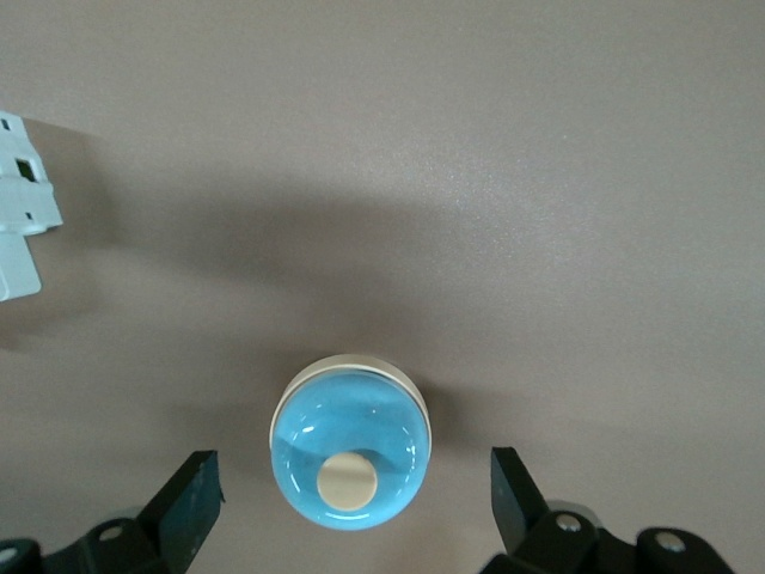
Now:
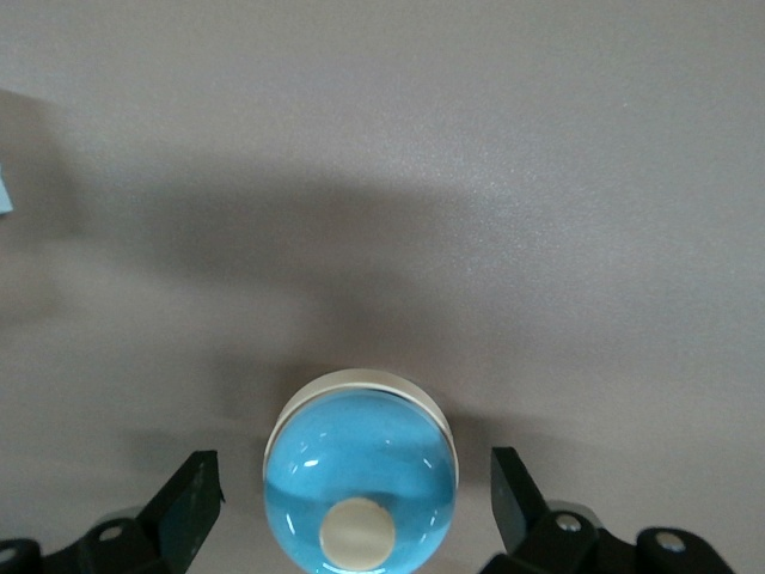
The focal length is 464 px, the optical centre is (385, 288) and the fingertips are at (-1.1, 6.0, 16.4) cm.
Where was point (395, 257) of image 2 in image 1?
[378, 261]
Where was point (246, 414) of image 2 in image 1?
[256, 391]
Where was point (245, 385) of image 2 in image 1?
[255, 367]
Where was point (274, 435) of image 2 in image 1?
[279, 408]
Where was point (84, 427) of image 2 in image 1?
[119, 404]
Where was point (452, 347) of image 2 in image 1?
[426, 335]
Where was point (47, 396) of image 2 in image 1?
[88, 378]
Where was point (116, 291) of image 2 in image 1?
[147, 290]
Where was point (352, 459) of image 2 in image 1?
[342, 425]
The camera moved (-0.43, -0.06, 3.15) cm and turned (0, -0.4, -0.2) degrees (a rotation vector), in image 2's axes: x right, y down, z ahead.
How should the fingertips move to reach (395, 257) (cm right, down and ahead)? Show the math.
In image 1: (378, 261)
Lens distortion: small, but there's too little parallax to triangulate reliably
Estimated depth ≈ 14.7 cm
Right of the camera = (x - centre x) · depth / focal length = (395 - 385) · 14.7 / 464 = 0.3 cm
Down from the camera = (y - centre y) · depth / focal length = (257 - 288) · 14.7 / 464 = -1.0 cm
Offset = (right, down, depth) - fingertips = (0.3, -1.0, 14.7) - (-1.1, 6.0, 16.4) = (1.4, -7.0, -1.7) cm
Between the fingers? no
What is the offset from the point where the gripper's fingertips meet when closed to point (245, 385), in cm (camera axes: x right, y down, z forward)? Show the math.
In image 1: (255, 367)
Lens distortion: small
With the camera's turn undone = (255, 367) rotated by (0, 0.4, 0.2) degrees = (258, 366)
Disparity in y = 366 - 385 = -19 px
Pixels from centre = 366 - 288 = 78 px
Depth = (focal length · move down - pixels from centre · move ahead) / disparity = (464 · (-0.06) - 78 · 3.15) / (-19) = (-27.84 - 245.7) / (-19) = -273.54 / (-19) = 14.4 cm
Right of the camera = (x - centre x) · depth / focal length = (245 - 385) · 14.4 / 464 = -4.3 cm
Down from the camera = (y - centre y) · depth / focal length = (385 - 288) · 14.4 / 464 = 3.0 cm
Offset = (right, down, depth) - fingertips = (-4.3, 3.0, 14.4) - (-1.1, 6.0, 16.4) = (-3.2, -3.0, -2.0) cm
Between the fingers? no
